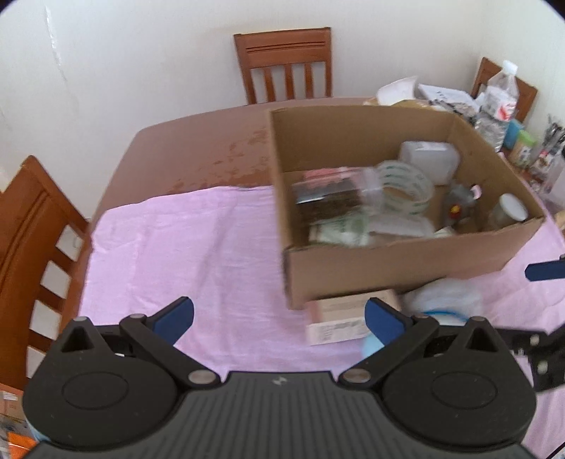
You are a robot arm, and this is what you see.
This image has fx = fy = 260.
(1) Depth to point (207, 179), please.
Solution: 39.7 centimeters.
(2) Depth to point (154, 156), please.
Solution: 46.4 centimeters.
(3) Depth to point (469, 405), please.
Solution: 3.9 centimeters.
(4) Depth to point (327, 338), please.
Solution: 21.9 centimeters.
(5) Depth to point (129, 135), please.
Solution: 104.4 centimeters.
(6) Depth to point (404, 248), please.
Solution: 17.0 centimeters.
